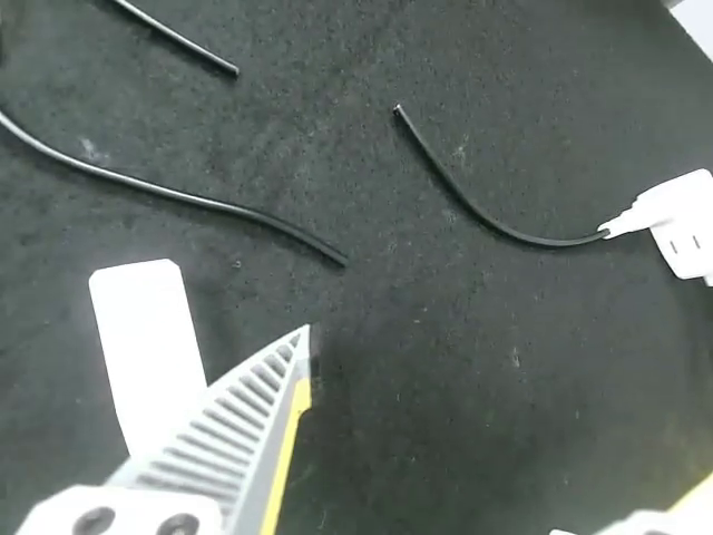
farther object (the spot at pixel (x=399, y=223) | the spot at pixel (x=338, y=455)): spot at pixel (x=399, y=223)
the spot at pixel (x=342, y=174) z-depth (cm): 20
camera range to the spot at pixel (x=207, y=198) (cm): 17
the spot at pixel (x=320, y=334) depth from viewpoint (cm): 18
